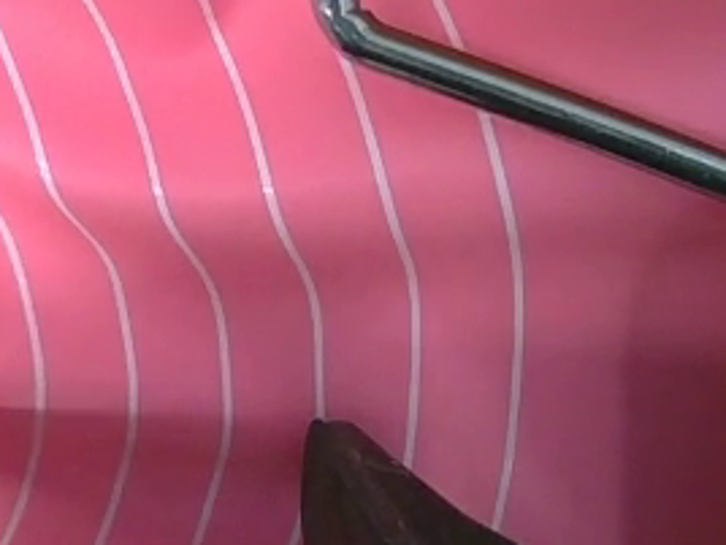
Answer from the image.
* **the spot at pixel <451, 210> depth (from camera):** 132 mm
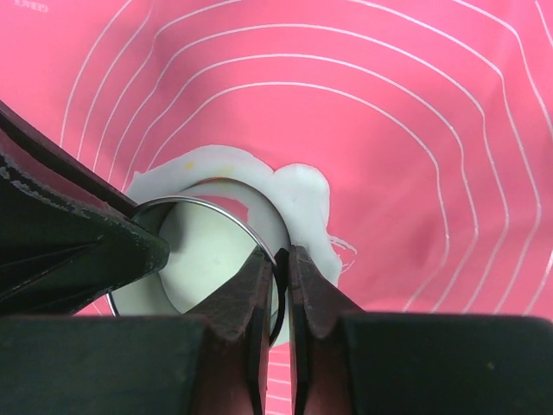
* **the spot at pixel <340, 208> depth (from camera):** 175 mm
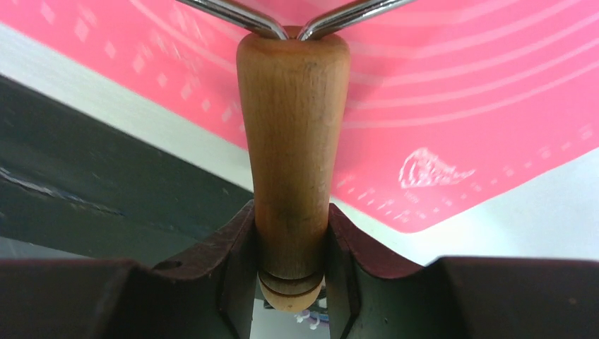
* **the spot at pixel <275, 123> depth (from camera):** 80 mm
